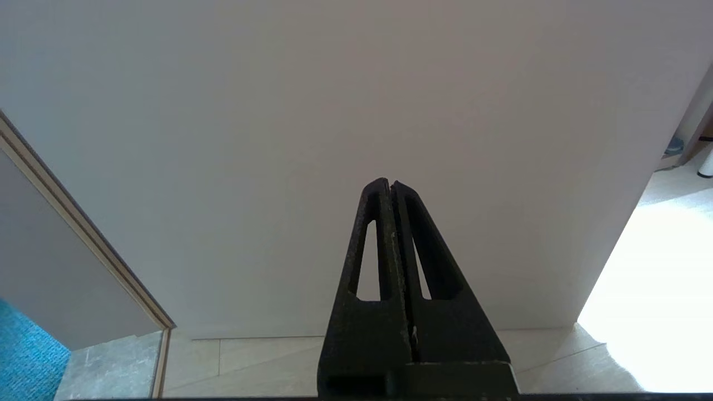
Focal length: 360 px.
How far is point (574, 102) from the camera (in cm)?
47.9
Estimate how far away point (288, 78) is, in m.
0.468
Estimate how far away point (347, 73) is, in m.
0.463
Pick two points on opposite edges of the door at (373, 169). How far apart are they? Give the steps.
Actual size ≈ 93.2 cm
Edges: (51, 169), (653, 169)
Apparent size = 653 − 51 = 602 px
